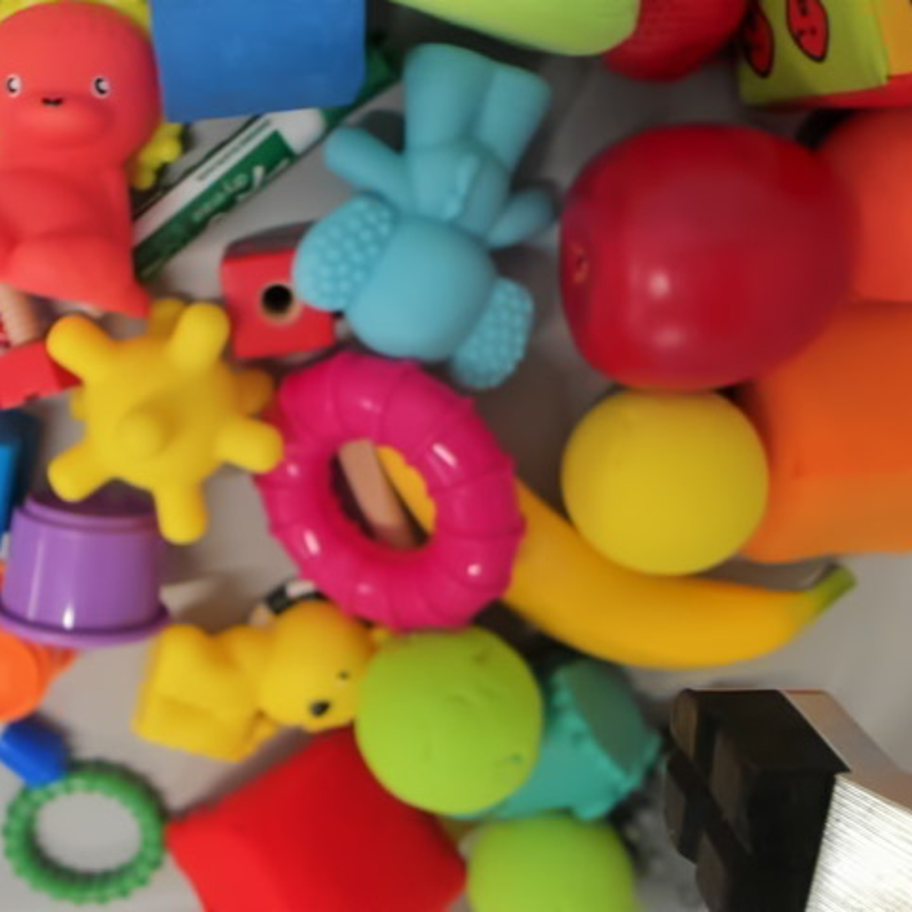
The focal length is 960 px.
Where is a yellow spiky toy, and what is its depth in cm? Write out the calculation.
Location: (162, 407)
Endpoints: (165, 301), (165, 538)
Apparent span = 538 − 301 = 237 px
Physical span ≈ 7.5 cm
Distance = focal length × physical span ÷ apparent span = 960 × 7.5 ÷ 237 = 30.4 cm
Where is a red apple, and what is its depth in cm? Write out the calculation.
Location: (707, 242)
Endpoints: (706, 126), (706, 388)
Apparent span = 388 − 126 = 262 px
Physical span ≈ 7.1 cm
Distance = focal length × physical span ÷ apparent span = 960 × 7.1 ÷ 262 = 26.0 cm
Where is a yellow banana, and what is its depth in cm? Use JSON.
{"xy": [624, 616], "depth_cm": 32.4}
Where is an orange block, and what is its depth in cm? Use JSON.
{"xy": [838, 413], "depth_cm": 29.0}
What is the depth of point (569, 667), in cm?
33.4
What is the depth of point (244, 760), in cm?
38.0
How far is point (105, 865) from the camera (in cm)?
39.6
